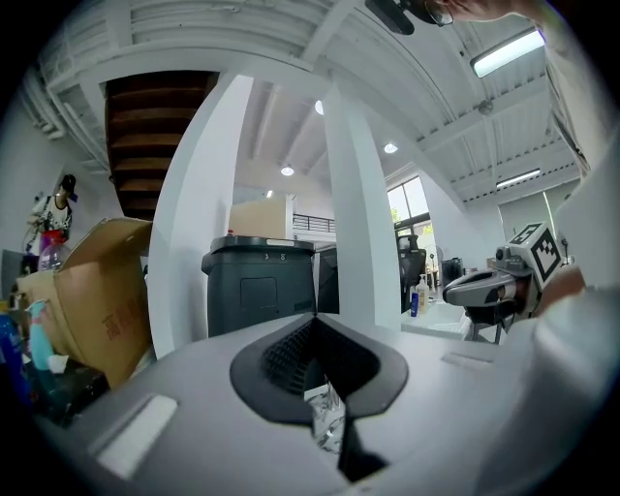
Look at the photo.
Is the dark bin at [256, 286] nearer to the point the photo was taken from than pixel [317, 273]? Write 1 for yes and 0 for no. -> 1
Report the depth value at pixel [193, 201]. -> 0.60 m.
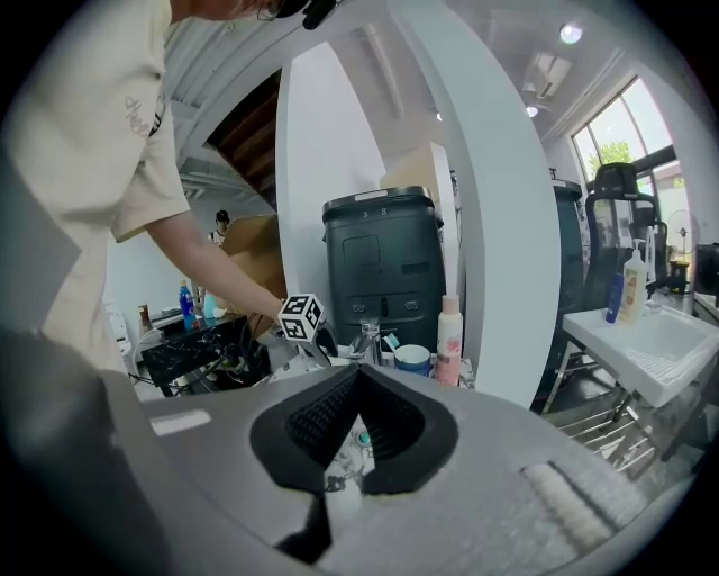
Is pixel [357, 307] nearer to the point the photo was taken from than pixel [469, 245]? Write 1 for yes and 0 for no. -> 0
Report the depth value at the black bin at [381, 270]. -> 0.69 m.
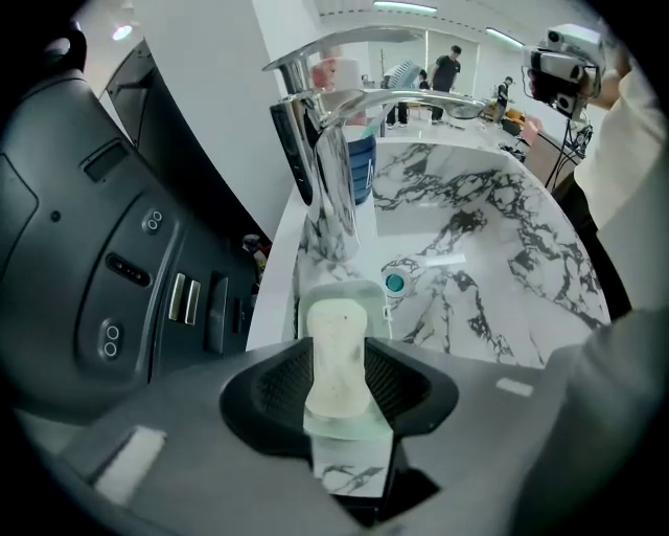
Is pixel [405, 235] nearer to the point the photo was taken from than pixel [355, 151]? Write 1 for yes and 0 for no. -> 0
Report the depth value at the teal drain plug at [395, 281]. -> 0.29 m.
